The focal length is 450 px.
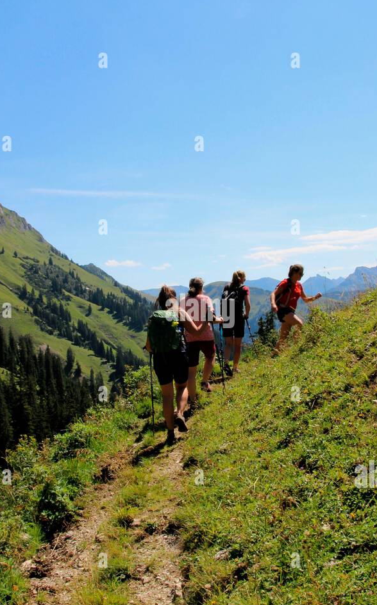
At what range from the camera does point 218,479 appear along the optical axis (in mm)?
7054

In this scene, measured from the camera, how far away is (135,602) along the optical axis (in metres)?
5.10

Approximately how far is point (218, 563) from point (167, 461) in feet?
13.7

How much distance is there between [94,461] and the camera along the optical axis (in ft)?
31.4

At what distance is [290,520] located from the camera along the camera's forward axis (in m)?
5.09

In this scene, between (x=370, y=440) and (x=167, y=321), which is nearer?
(x=370, y=440)

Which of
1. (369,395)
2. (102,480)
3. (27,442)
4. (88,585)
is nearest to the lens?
(88,585)

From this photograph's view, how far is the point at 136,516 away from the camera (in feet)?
23.3

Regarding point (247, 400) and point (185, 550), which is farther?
point (247, 400)

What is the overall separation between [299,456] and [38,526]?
14.7ft

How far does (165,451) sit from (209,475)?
241 centimetres

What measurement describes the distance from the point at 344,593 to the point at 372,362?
465cm

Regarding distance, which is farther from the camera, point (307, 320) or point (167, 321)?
point (307, 320)

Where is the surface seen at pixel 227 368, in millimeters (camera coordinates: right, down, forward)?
(1319, 2269, 15134)

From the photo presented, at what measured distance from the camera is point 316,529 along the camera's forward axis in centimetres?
473

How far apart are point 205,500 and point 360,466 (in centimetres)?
244

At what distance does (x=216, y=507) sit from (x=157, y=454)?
353 centimetres

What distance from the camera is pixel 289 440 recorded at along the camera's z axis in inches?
280

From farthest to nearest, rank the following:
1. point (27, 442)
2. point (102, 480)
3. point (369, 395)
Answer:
point (27, 442)
point (102, 480)
point (369, 395)

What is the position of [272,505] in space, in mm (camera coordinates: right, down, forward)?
(1077, 2609, 5542)

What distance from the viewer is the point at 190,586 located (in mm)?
4964

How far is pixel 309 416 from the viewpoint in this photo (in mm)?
7375

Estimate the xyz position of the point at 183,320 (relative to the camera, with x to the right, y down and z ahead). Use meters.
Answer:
(-0.10, 0.44, 9.91)
